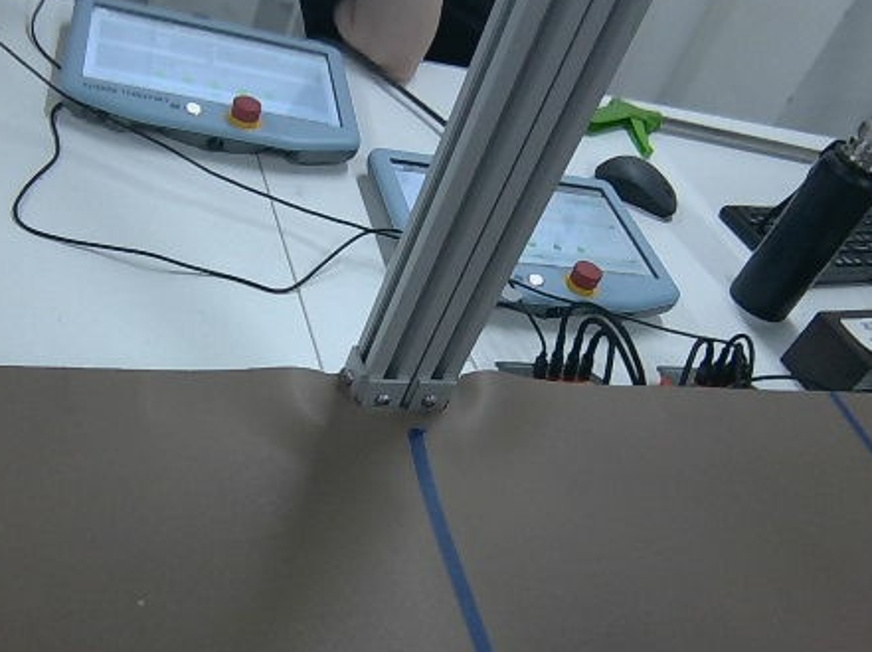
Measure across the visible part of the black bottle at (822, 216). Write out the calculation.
Actual span ~ 6.8 cm
Endpoints: (793, 194), (847, 235)
Span in the image = sqrt((847 - 793)**2 + (235 - 194)**2) = 68 px
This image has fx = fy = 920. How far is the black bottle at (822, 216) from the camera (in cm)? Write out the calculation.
Distance = focal length * actual span / span in the image = 920 * 6.8 / 68 = 92.0 cm
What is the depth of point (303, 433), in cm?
54.2
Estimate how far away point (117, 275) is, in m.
0.753
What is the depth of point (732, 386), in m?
0.824
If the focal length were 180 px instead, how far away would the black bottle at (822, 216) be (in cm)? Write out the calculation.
Distance = focal length * actual span / span in the image = 180 * 6.8 / 68 = 18.0 cm
